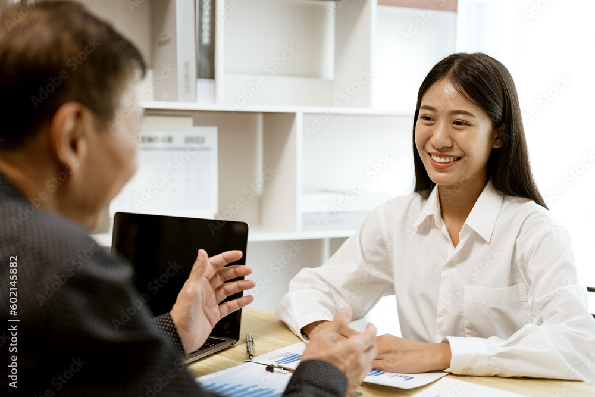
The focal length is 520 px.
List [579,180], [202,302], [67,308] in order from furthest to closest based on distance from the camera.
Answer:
[579,180]
[202,302]
[67,308]

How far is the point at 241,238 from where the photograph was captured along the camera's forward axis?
4.02 feet

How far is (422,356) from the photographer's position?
1097 mm

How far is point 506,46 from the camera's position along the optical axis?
221 cm

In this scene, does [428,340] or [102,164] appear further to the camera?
[428,340]

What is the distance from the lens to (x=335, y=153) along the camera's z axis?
7.28 ft

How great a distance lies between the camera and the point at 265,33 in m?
2.06

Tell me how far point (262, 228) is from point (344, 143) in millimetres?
530

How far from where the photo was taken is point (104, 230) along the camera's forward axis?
1.72 m

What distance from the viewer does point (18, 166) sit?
594 millimetres

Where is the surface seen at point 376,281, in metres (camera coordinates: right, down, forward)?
(0.24, 0.25, 1.57)

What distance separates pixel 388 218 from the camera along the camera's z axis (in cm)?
157

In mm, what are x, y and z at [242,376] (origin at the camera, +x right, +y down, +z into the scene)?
(-111, 359, 1057)

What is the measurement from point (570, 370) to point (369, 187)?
1327 mm

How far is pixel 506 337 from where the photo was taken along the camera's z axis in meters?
1.33

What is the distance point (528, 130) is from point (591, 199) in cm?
38

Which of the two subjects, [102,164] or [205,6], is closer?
[102,164]

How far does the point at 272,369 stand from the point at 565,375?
1.95 ft

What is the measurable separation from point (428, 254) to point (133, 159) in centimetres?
100

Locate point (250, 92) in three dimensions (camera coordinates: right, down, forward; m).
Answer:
(-0.18, -0.41, 2.04)

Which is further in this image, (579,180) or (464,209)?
(579,180)

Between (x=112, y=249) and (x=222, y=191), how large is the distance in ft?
2.52

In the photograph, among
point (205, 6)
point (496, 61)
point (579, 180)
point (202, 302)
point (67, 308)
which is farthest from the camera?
point (579, 180)
